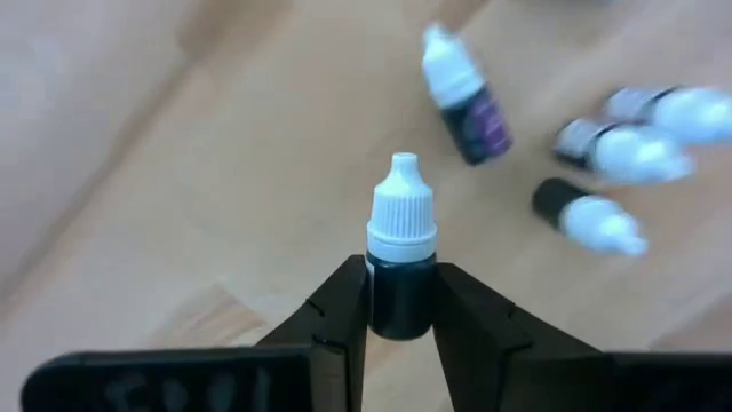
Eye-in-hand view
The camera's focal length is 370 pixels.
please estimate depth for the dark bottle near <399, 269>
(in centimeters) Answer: 9.3 cm
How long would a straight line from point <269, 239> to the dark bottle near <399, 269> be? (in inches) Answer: 3.1 in
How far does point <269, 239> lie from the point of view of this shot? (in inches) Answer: 6.1 in
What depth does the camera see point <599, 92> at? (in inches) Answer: 5.5 in
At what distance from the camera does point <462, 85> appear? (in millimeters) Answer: 122 mm
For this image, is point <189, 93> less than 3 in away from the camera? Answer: no
